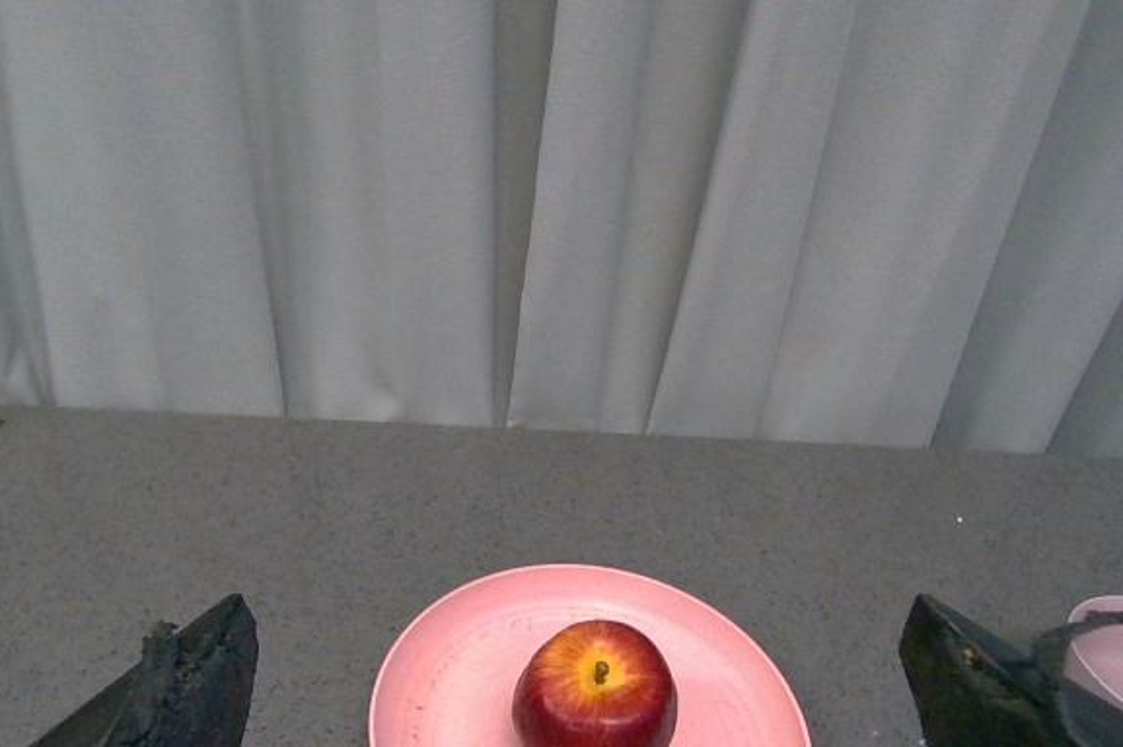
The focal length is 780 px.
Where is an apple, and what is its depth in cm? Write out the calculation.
Position in the image: (598, 691)
Endpoints: (522, 744), (668, 671)
Size in the image = sqrt((668 - 522)^2 + (744 - 671)^2) = 163 px
Actual size: about 7.7 cm
Depth = focal length * actual size / size in the image = 780 * 7.7 / 163 = 36.8 cm
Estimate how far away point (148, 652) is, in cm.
8.5
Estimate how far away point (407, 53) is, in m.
0.532
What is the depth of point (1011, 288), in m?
0.652
